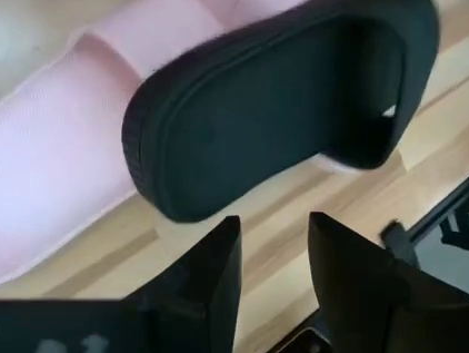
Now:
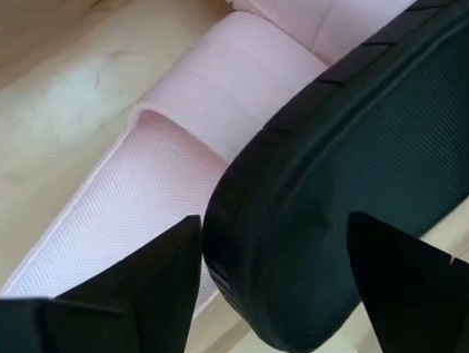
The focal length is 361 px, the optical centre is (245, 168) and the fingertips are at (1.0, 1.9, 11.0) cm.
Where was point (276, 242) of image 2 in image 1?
[175, 126]
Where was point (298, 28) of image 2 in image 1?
[216, 3]
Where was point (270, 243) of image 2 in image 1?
[171, 124]
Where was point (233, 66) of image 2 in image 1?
[163, 18]
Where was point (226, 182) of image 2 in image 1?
[139, 93]
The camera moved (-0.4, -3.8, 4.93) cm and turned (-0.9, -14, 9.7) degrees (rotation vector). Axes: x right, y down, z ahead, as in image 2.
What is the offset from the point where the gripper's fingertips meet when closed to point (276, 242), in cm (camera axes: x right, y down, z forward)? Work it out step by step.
Same point in image 1: (175, 126)
Lens distortion: small
With the camera's turn undone = (175, 126) rotated by (0.9, 14, -9.7) degrees = (257, 126)
Disparity in y = 126 - 242 = -116 px
Pixels from centre = 126 - 168 = -42 px
Depth = (focal length * move down - pixels from centre * move ahead) / disparity = (361 * (-3.8) - (-42) * 4.93) / (-116) = (-1371.8 - (-207.06)) / (-116) = -1164.74 / (-116) = 10.0 cm
Right of the camera = (x - centre x) * depth / focal length = (276 - 245) * 10.0 / 361 = 0.9 cm
Down from the camera = (y - centre y) * depth / focal length = (242 - 168) * 10.0 / 361 = 2.0 cm
Offset = (right, down, depth) - fingertips = (0.9, 2.0, 10.0) - (1.0, 1.9, 11.0) = (-0.1, 0.1, -1.0) cm
Between the fingers? yes
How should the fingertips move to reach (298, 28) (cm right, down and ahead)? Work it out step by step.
Same point in image 1: (216, 3)
Lens distortion: small
With the camera's turn undone = (216, 3) rotated by (0.9, 14, -9.7) degrees = (276, -4)
Disparity in y = -4 - 28 = -32 px
Pixels from centre = -4 - 168 = -172 px
Depth = (focal length * move down - pixels from centre * move ahead) / disparity = (361 * (-3.8) - (-172) * 4.93) / (-32) = (-1371.8 - (-847.96)) / (-32) = -523.84 / (-32) = 16.4 cm
Right of the camera = (x - centre x) * depth / focal length = (298 - 245) * 16.4 / 361 = 2.4 cm
Down from the camera = (y - centre y) * depth / focal length = (28 - 168) * 16.4 / 361 = -6.4 cm
Offset = (right, down, depth) - fingertips = (2.4, -6.4, 16.4) - (1.0, 1.9, 11.0) = (1.4, -8.3, 5.4) cm
Between the fingers? no
